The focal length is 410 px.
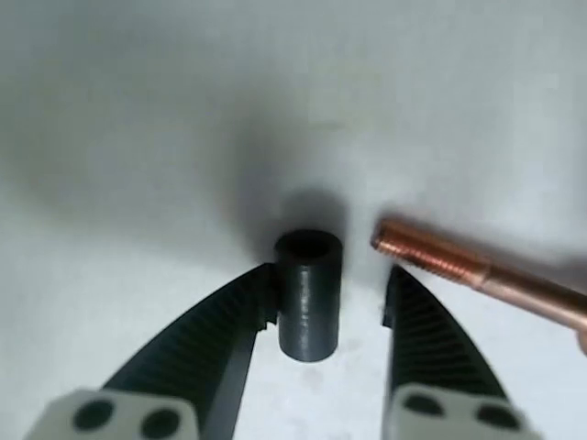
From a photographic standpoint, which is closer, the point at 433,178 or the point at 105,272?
the point at 433,178

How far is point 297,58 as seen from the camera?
101 mm

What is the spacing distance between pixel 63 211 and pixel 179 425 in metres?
0.085

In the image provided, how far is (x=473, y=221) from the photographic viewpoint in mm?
116

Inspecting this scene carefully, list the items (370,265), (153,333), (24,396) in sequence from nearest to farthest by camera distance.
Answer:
(370,265)
(153,333)
(24,396)

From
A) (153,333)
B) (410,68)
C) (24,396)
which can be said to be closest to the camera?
(410,68)

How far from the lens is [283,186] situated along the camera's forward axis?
0.384 feet

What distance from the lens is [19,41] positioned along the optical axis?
0.341 feet

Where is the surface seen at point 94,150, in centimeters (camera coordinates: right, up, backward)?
(-5.9, 2.0, -11.7)

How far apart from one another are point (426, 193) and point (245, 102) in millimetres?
55

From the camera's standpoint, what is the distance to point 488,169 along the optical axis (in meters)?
0.109

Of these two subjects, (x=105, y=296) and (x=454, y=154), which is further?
(x=105, y=296)

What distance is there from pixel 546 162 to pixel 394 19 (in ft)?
0.174

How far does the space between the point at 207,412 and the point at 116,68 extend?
0.085 metres

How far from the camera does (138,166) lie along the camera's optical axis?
11.8cm

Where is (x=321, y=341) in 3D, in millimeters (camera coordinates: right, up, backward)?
(6, -37, -126)

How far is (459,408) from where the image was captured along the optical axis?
0.075 m

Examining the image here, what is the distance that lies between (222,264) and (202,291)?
0.014 meters

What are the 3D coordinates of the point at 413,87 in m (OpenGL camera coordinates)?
(0.027, 0.032, -0.101)

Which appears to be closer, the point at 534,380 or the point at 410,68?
the point at 410,68

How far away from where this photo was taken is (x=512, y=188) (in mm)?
110

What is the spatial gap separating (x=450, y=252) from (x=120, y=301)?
10.9cm

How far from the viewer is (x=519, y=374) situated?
142mm
